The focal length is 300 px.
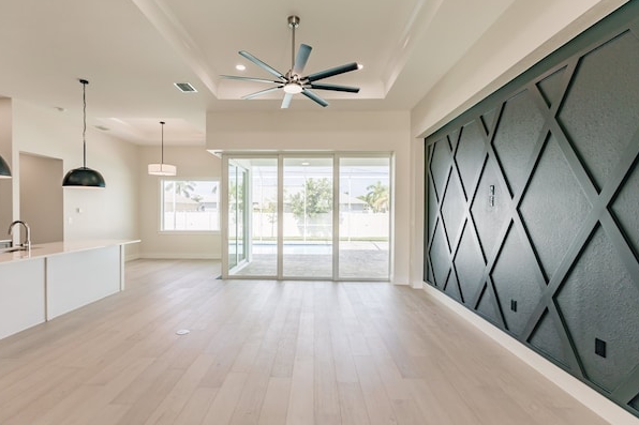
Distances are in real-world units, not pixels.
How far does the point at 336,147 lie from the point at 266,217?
6.61 feet

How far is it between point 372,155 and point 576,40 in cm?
363

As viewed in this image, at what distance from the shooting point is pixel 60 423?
1.89m

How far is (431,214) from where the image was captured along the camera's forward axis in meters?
5.18

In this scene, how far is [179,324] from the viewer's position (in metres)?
3.56

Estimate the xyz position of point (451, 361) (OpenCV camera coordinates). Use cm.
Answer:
(121, 137, 279)

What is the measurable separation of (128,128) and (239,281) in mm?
4716

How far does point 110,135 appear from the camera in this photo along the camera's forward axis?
732cm

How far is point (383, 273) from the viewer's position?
6058 millimetres

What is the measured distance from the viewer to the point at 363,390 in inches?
90.9

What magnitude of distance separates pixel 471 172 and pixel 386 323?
212 cm

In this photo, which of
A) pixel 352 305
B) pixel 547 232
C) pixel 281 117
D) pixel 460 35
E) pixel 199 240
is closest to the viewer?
pixel 547 232

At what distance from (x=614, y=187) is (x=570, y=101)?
79 centimetres

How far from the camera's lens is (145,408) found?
2.05 metres

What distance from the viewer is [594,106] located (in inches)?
86.4

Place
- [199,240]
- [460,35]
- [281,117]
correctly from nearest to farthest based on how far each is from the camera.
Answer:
[460,35] < [281,117] < [199,240]

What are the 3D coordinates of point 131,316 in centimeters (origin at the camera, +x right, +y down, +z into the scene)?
(-243, 134, 381)

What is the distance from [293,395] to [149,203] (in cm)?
788

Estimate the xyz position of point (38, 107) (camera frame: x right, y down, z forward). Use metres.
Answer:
(-5.14, -1.91, 5.40)

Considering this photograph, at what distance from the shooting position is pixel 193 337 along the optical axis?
3.19 metres

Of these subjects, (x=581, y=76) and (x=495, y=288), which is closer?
(x=581, y=76)

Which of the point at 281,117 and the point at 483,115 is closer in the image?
the point at 483,115

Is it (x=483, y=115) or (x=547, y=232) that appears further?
(x=483, y=115)
